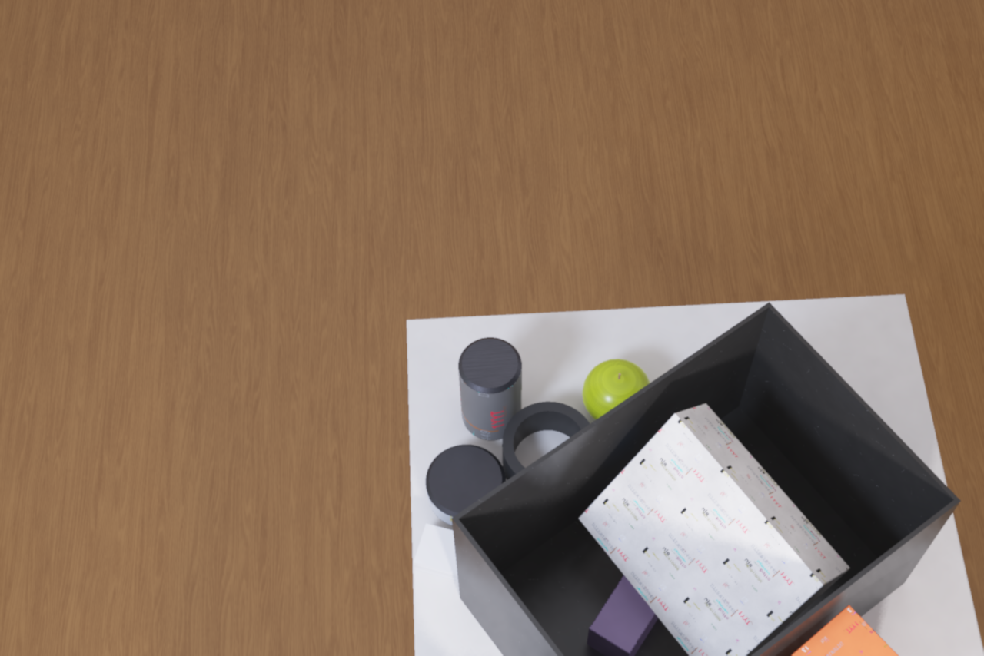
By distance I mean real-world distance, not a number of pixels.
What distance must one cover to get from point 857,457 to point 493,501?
372mm

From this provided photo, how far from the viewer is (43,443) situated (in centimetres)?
238.4

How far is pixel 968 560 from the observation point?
2.26 metres

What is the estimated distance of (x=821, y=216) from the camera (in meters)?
2.58

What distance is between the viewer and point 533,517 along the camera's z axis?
1.44 meters

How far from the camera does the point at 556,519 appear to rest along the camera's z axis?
4.902 ft

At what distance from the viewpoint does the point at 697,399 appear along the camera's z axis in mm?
1493

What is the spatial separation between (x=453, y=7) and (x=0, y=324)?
41.10 inches

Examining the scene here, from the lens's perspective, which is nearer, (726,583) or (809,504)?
(726,583)

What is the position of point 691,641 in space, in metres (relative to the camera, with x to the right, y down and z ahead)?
(0.191, 0.299, 1.388)

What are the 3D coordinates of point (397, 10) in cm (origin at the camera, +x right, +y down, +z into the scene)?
(-18.4, -62.0, 283.2)

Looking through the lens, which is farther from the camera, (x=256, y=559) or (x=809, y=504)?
(x=256, y=559)

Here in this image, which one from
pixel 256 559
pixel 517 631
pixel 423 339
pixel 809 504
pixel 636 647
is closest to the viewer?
pixel 517 631

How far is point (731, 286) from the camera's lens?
2.51 metres

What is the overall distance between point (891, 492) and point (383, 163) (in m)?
1.45

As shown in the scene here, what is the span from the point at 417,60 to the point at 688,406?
1.45 metres

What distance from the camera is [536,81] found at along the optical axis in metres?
2.74
